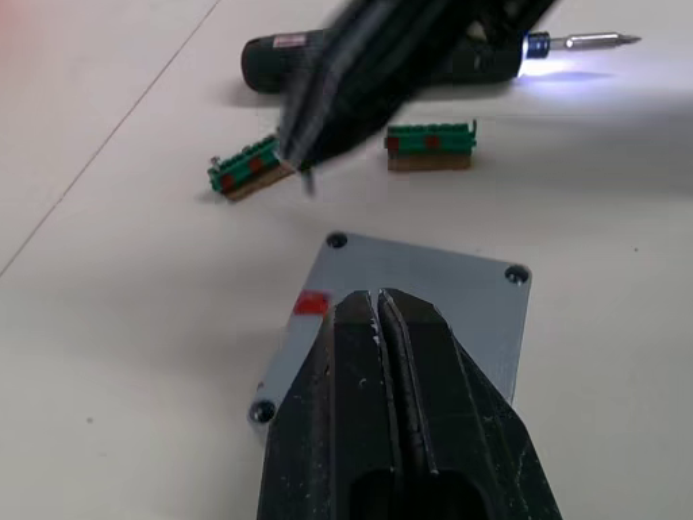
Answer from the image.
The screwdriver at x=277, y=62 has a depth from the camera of 0.313m.
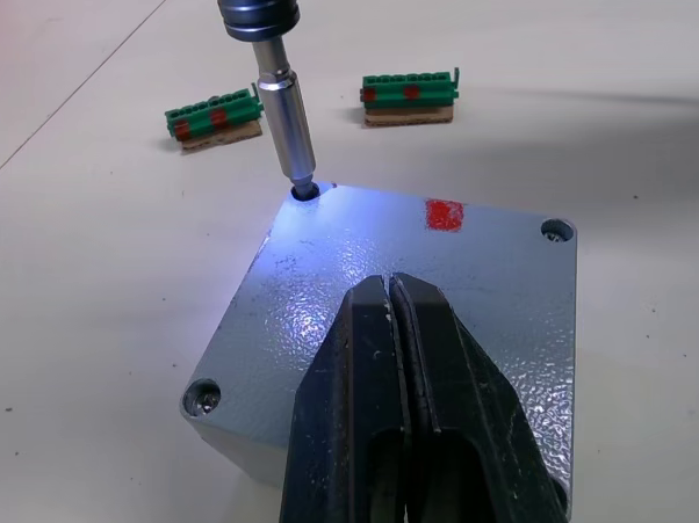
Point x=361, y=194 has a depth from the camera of 0.122m.
